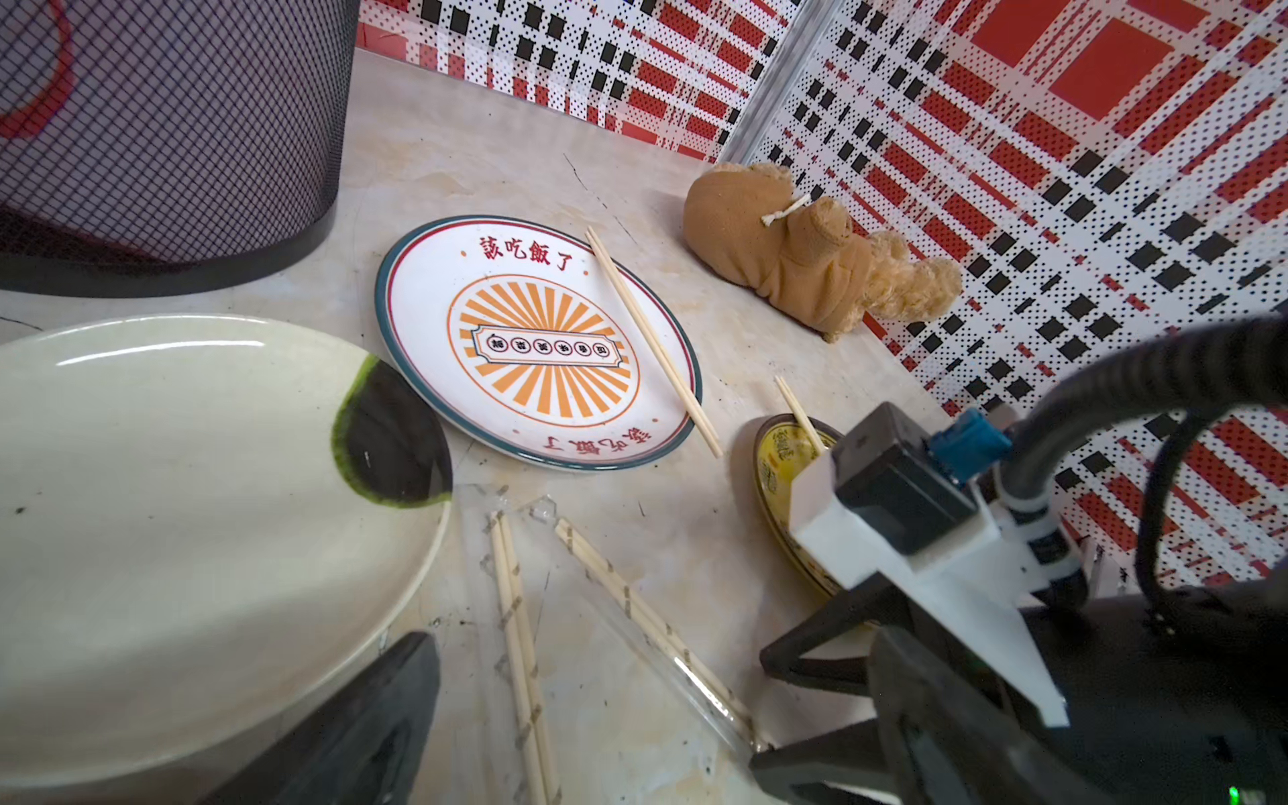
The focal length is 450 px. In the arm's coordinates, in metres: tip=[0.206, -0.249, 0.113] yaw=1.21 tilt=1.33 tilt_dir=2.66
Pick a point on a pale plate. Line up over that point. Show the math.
Pale plate: at (176, 521)
Going straight down, the gripper lands at: (515, 762)
Error right in the image ≈ -0.128 m
Error up in the image ≈ 0.049 m
Image right, in the arm's axes = (cos(yaw), sin(yaw)) = (cos(1.21), sin(1.21)) = (0.353, 0.936)
Image up, in the arm's axes = (-sin(yaw), cos(yaw)) = (-0.936, 0.353)
Move = error right * image right + error up * image up = -0.128 * (0.353, 0.936) + 0.049 * (-0.936, 0.353) = (-0.091, -0.103) m
Goal = tip + move = (0.206, -0.249) + (-0.091, -0.103) = (0.115, -0.352) m
Length of the move = sqrt((-0.091)^2 + (-0.103)^2) = 0.137 m
Lined up before the move (within 0.02 m)? 0.137 >= 0.02, so no
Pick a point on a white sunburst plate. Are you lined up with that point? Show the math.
White sunburst plate: at (417, 306)
Going straight down, the gripper lands at: (515, 762)
Error right in the image ≈ -0.100 m
Error up in the image ≈ 0.178 m
Image right, in the arm's axes = (cos(yaw), sin(yaw)) = (cos(1.21), sin(1.21)) = (0.353, 0.936)
Image up, in the arm's axes = (-sin(yaw), cos(yaw)) = (-0.936, 0.353)
Move = error right * image right + error up * image up = -0.100 * (0.353, 0.936) + 0.178 * (-0.936, 0.353) = (-0.202, -0.031) m
Goal = tip + move = (0.206, -0.249) + (-0.202, -0.031) = (0.004, -0.280) m
Length of the move = sqrt((-0.202)^2 + (-0.031)^2) = 0.204 m
Lined up (within 0.02 m)? 0.204 >= 0.02, so no
